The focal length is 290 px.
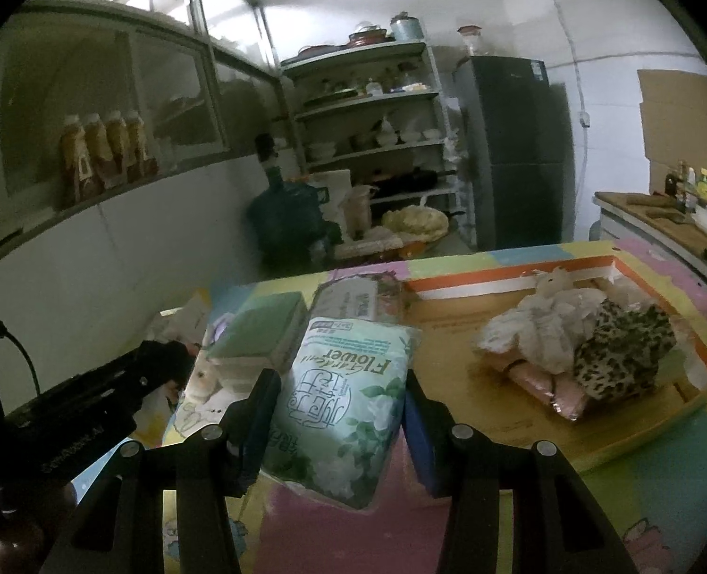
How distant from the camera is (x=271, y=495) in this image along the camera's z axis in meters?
0.158

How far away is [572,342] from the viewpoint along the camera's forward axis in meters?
0.173

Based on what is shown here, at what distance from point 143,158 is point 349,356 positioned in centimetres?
68.6

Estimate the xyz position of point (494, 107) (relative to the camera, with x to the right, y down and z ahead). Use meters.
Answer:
(0.863, -1.089, 1.365)

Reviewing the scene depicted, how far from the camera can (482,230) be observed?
199.3 cm

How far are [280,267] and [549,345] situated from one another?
100.3 cm

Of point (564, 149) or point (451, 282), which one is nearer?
point (451, 282)

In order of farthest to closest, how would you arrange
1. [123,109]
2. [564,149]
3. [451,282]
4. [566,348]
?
1. [564,149]
2. [123,109]
3. [451,282]
4. [566,348]

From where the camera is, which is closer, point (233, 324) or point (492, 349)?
point (492, 349)

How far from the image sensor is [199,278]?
685mm

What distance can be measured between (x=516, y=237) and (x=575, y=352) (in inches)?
75.67

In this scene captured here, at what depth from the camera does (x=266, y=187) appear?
47.77 inches

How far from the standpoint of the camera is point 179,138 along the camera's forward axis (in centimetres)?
75.0

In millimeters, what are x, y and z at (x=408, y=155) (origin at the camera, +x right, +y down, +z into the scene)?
(413, -965, 1965)

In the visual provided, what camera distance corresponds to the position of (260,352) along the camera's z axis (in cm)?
20.4

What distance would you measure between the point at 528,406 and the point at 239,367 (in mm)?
225

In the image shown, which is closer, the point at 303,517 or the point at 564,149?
the point at 303,517

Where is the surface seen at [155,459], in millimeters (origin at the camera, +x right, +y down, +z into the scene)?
(-56, 48, 58)

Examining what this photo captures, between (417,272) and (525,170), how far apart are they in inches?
67.07

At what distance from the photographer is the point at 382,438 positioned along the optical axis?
8.8 cm

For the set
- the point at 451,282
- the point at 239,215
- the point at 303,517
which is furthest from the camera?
the point at 239,215

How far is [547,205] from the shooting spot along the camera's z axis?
5.440 feet

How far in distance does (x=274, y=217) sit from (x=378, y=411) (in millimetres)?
971
